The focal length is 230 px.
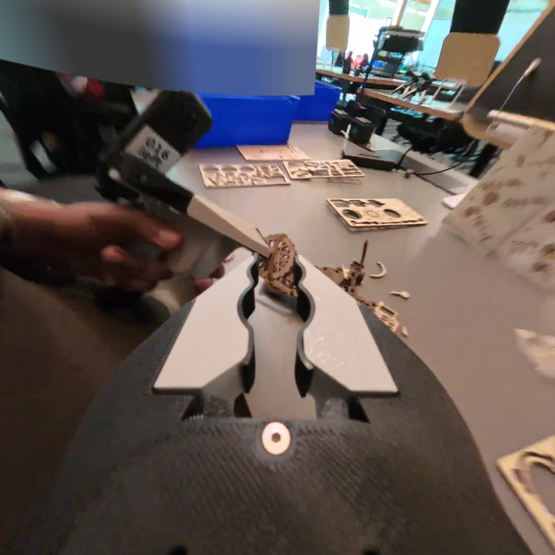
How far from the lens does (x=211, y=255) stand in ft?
0.620

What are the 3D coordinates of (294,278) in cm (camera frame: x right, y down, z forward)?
(1.0, 0.1, 13.2)

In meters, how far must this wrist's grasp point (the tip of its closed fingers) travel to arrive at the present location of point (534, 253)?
0.414

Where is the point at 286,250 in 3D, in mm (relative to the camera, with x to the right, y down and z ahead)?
(6, -19, 160)

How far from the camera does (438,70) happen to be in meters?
1.580

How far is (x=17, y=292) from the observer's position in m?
0.144

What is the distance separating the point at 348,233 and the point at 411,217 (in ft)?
0.482

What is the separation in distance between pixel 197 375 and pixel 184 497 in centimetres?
2.8

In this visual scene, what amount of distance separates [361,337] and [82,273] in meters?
0.229

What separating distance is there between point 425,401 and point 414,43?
2.570 m

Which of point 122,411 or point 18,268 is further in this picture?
point 18,268

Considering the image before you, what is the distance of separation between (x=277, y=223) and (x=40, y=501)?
333mm

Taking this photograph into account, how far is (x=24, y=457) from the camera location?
0.101 metres

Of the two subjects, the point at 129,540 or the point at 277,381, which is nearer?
the point at 129,540

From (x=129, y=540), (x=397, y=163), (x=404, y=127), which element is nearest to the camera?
(x=129, y=540)

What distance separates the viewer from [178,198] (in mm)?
158

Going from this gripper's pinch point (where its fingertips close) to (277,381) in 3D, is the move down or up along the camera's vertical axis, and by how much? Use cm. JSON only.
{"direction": "down", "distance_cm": 10.1}

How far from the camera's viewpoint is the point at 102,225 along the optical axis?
0.177 metres

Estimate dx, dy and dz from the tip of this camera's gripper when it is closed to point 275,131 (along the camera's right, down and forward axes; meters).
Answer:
(-0.006, -0.368, 0.456)

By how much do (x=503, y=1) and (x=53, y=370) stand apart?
2212mm

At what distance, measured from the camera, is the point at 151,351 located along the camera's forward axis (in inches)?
2.89

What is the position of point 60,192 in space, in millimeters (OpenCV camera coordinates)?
(-315, -123, 338)

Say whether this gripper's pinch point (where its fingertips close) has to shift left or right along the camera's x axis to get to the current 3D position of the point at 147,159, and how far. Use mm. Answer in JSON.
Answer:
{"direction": "left", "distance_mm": 121}

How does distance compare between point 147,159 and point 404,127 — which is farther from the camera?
point 404,127

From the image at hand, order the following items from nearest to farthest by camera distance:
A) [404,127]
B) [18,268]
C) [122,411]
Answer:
[122,411] → [18,268] → [404,127]

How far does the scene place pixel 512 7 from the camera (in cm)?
422.8

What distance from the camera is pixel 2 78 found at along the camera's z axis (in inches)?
28.80
